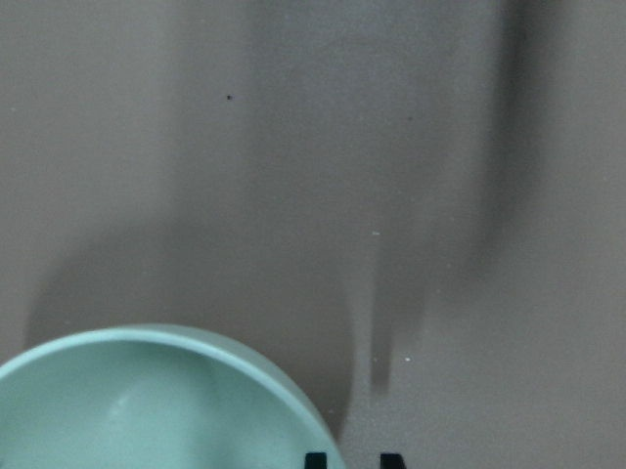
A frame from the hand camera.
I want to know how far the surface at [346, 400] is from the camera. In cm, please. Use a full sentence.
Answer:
The distance between the lens and the surface at [346, 400] is 18.6 centimeters.
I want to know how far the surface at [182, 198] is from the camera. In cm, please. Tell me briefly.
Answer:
The scene depth at the surface at [182, 198] is 18.0 centimeters.
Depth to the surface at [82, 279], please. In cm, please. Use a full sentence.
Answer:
The distance from the camera to the surface at [82, 279] comes out to 18.5 centimeters.
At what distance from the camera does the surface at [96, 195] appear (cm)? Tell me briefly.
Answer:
The surface at [96, 195] sits 18.1 centimeters from the camera.
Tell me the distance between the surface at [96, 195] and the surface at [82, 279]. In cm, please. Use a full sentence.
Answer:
Taking depth into account, the surface at [96, 195] and the surface at [82, 279] are 3.5 centimeters apart.
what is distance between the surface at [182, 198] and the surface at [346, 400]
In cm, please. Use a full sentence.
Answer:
Measured point to point, the surface at [182, 198] and the surface at [346, 400] are 10.6 centimeters apart.
